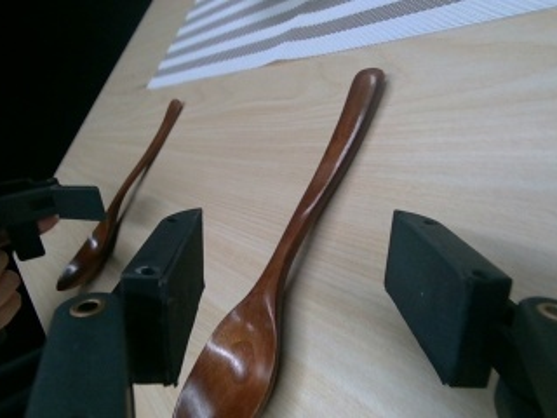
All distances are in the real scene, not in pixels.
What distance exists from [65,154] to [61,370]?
646mm

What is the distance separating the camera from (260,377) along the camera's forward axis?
0.459 ft

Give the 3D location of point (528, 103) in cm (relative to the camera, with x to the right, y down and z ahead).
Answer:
(8.4, -3.5, 13.1)

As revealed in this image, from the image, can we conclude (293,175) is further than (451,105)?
Yes

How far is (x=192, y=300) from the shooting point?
0.286ft

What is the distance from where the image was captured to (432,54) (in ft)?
0.547

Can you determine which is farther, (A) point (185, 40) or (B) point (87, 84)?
(B) point (87, 84)

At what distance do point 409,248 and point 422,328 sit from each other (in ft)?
0.058

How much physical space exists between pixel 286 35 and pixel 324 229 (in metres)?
0.156

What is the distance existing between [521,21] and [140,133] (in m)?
0.322

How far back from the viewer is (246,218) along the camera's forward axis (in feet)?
0.668

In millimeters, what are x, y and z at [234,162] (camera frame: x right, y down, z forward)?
(-28, -29, 234)

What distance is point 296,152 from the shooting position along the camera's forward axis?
0.199 m

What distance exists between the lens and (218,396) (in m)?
0.143

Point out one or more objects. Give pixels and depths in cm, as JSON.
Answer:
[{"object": "spoon", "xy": [308, 216], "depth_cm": 16.2}]

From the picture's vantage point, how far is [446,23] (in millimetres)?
169

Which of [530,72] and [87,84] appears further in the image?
[87,84]

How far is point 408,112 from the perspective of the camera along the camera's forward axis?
0.532ft
